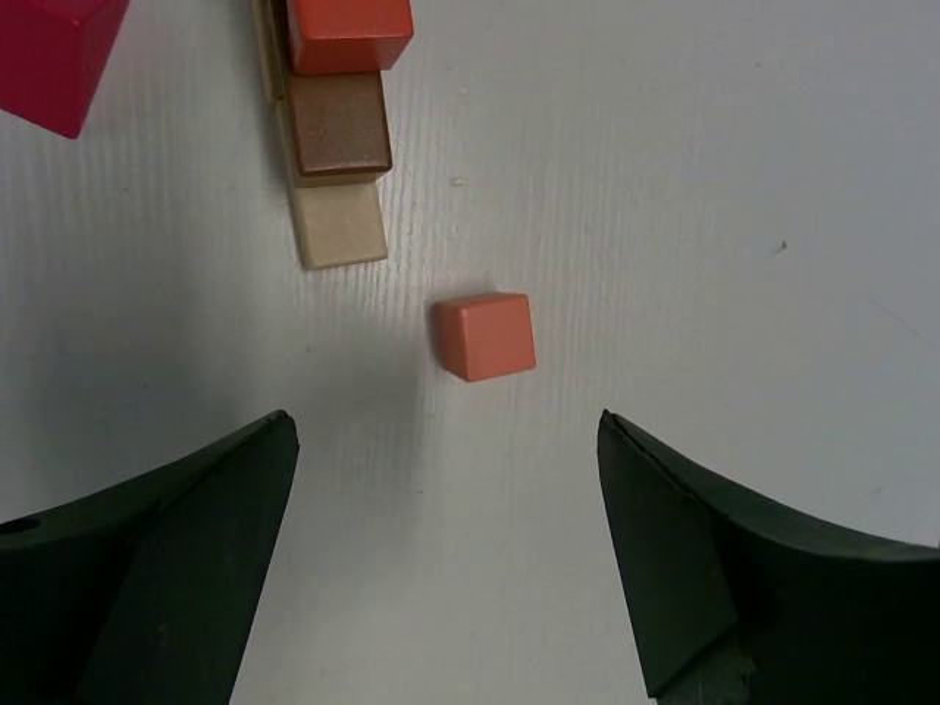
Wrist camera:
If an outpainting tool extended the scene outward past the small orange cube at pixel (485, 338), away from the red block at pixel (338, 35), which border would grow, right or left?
right
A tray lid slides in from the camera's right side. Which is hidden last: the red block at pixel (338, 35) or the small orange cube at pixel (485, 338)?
the red block
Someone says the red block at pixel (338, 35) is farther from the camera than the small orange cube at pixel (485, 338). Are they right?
no
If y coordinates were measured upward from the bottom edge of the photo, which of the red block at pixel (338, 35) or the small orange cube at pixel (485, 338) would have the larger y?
the red block
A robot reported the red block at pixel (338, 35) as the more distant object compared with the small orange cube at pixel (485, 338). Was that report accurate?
no
